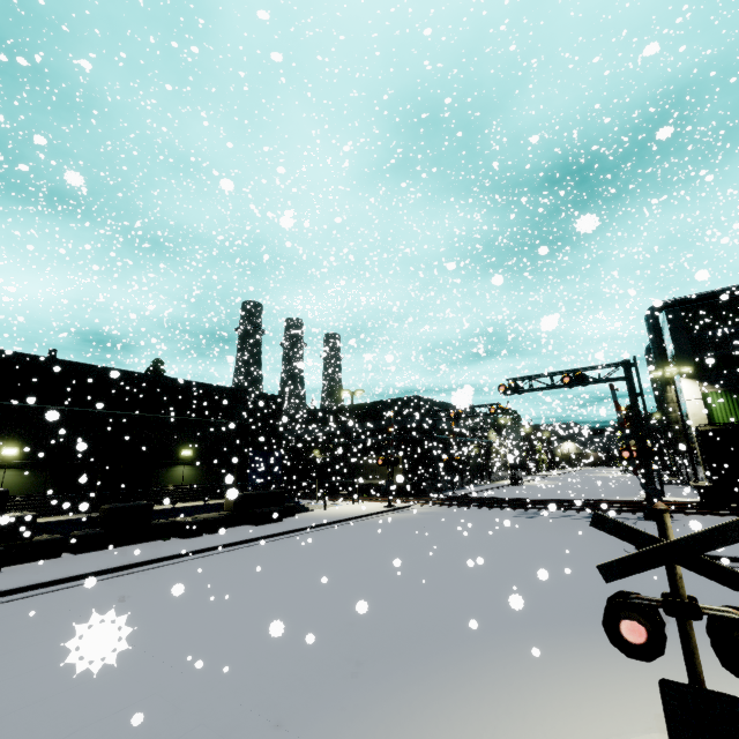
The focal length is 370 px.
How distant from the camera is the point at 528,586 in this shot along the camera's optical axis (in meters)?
10.9

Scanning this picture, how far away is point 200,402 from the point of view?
32750mm

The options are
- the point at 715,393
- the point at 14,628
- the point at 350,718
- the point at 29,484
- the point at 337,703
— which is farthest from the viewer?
the point at 715,393

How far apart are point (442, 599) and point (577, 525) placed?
14.2 meters

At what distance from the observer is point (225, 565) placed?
14250 millimetres

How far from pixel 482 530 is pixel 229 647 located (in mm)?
15280

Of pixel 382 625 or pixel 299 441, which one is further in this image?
pixel 299 441

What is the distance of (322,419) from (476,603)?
1665 inches

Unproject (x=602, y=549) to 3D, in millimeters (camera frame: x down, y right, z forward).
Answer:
(7308, 9470, 15039)

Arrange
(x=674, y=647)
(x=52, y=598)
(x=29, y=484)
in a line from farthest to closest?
(x=29, y=484), (x=52, y=598), (x=674, y=647)

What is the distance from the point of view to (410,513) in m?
27.4

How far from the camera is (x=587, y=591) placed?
33.8ft

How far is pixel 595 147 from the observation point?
1388 centimetres

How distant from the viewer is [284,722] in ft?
17.7

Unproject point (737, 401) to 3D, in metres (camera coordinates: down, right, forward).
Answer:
(2.33, 27.00, 27.12)

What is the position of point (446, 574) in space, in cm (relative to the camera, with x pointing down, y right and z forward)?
(679, 255, 1225)

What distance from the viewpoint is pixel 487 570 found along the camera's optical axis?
12.5m

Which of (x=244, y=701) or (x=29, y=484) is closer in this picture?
(x=244, y=701)

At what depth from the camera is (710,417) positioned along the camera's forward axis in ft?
91.2

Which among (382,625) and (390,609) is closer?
(382,625)

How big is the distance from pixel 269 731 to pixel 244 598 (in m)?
5.94

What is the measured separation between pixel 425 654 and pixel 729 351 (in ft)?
111

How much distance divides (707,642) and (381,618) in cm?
663
